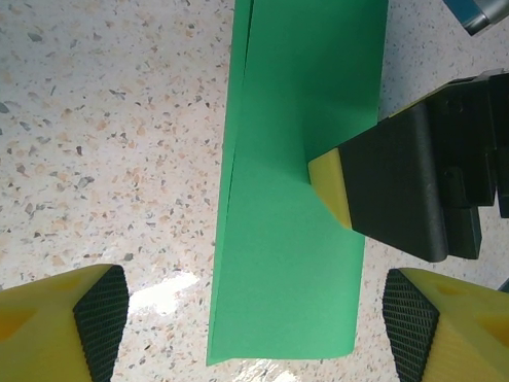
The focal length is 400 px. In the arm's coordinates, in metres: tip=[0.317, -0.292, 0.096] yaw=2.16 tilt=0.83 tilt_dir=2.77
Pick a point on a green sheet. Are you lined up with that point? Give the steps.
Green sheet: pixel (307, 40)
Spot straight below the gripper: (112, 217)
Error right in the picture ≈ 0.092 m
Error up in the picture ≈ 0.078 m
Picture right, in the arm's axes = (cos(yaw), sin(yaw)) = (cos(2.16), sin(2.16)) = (-0.556, 0.831)
Picture up, in the arm's axes = (-sin(yaw), cos(yaw)) = (-0.831, -0.556)
Move = error right × picture right + error up × picture up = 0.092 × (-0.556, 0.831) + 0.078 × (-0.831, -0.556) = (-0.116, 0.033) m
New position = tip + move = (0.317, -0.292) + (-0.116, 0.033) = (0.201, -0.259) m
Distance to move = √((-0.116)² + 0.033²) = 0.121 m
Lined up (within 0.02 m)? 0.121 ≥ 0.02, so no
